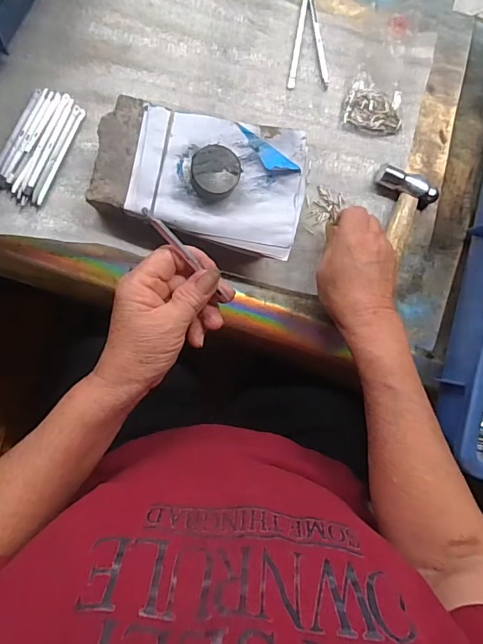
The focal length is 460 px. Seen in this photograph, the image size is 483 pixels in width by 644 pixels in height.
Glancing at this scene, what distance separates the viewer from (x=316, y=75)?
0.42 meters

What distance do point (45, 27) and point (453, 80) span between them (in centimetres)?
37.9

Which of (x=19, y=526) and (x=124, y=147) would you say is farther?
(x=124, y=147)

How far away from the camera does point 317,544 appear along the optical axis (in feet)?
0.87

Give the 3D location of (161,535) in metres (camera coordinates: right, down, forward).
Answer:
(-0.045, 0.122, 0.262)

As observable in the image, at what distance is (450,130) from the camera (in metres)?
0.45

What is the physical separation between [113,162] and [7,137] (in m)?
0.10

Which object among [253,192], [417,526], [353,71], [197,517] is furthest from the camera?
[353,71]

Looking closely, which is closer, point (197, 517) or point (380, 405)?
point (197, 517)

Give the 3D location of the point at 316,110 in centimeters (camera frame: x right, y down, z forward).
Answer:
(7.0, -19.8, 42.5)

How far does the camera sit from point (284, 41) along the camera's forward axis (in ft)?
1.37

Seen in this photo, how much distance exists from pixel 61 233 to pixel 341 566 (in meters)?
0.32

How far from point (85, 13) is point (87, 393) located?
1.039 feet

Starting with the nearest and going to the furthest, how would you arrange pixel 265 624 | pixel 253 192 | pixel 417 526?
pixel 265 624 → pixel 417 526 → pixel 253 192

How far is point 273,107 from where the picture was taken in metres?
0.42

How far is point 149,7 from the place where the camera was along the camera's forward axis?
390 mm

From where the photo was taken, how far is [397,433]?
34.3 cm

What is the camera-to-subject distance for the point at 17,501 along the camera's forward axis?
30.0 centimetres

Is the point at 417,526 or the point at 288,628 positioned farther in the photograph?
the point at 417,526

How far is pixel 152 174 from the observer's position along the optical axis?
0.36m

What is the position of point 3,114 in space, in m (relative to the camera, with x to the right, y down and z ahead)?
(-0.198, -0.172, 0.378)

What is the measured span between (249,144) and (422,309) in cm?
22.7

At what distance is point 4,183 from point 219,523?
0.31 metres
